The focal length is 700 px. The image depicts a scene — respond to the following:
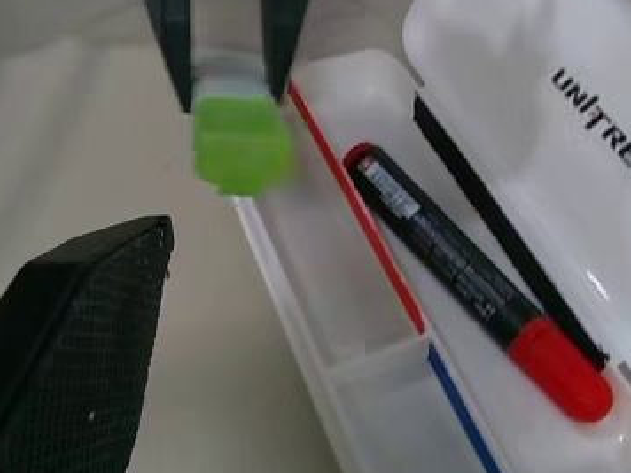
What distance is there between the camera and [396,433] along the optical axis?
0.20 meters

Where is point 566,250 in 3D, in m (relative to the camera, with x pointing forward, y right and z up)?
(0.236, 0.086, -0.005)

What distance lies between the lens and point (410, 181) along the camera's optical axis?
250mm

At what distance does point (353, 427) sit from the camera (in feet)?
0.66

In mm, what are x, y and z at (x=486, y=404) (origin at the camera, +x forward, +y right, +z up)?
(212, 52, -50)

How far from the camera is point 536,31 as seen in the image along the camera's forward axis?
0.24 metres

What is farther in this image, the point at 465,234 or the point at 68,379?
the point at 465,234

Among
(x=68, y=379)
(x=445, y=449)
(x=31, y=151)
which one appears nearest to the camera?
(x=68, y=379)

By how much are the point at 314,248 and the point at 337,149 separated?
49 mm

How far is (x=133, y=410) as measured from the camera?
3.46 inches

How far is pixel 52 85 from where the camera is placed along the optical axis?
0.29 metres

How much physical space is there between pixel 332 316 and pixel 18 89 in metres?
0.17

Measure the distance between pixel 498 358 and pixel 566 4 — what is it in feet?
0.39

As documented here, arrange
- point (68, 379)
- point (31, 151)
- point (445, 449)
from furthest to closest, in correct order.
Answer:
point (31, 151), point (445, 449), point (68, 379)

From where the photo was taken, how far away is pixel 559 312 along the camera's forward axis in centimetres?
22.4

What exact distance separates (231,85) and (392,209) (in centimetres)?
7.9

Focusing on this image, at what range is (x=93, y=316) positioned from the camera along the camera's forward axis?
2.98 inches

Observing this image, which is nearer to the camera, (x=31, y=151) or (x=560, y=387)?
(x=560, y=387)

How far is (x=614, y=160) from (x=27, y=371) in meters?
0.19

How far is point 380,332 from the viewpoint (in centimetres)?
22.5

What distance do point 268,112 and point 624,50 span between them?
113 millimetres

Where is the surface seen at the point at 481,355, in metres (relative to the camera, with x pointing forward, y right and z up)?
(0.222, 0.053, -0.037)
